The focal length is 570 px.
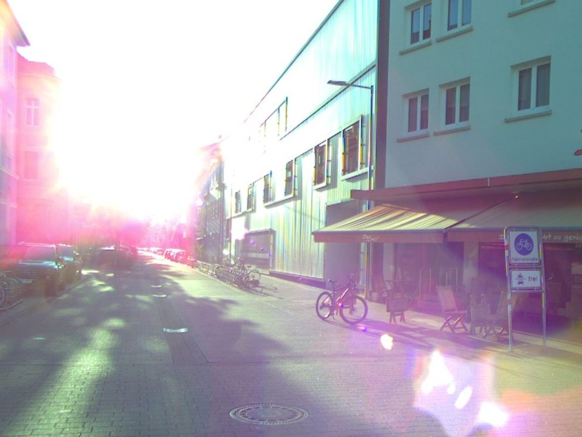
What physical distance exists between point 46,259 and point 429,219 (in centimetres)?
1212

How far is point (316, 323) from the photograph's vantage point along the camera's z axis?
13.0 meters

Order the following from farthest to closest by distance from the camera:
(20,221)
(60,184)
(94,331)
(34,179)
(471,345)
1. (60,184)
2. (34,179)
3. (20,221)
4. (94,331)
5. (471,345)

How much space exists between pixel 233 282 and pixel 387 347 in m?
18.9

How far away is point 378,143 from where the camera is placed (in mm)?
19997

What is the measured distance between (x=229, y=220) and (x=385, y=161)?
33.6 m

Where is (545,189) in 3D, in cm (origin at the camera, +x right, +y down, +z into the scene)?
(682, -74, 1543)

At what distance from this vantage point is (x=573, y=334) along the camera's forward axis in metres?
11.6

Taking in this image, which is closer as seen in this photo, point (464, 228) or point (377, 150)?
point (464, 228)

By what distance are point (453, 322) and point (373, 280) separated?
6827 mm

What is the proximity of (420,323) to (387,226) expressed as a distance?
2.83 meters

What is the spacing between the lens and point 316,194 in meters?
26.8

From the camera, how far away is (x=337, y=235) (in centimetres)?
1643

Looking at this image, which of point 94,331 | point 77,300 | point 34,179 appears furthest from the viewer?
point 34,179

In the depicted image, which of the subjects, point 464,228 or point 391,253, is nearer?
point 464,228

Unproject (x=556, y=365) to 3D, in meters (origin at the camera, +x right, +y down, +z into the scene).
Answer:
(3.95, 2.10, 8.38)

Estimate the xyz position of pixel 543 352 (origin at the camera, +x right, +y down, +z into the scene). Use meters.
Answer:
(4.26, 2.18, 9.50)

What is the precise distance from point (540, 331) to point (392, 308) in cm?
330

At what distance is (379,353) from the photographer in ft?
30.4

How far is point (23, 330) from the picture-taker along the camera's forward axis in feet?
34.7

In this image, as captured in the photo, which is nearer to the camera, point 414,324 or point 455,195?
point 414,324

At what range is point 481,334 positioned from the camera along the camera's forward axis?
11.5 meters

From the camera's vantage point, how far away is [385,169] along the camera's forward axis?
19857 mm
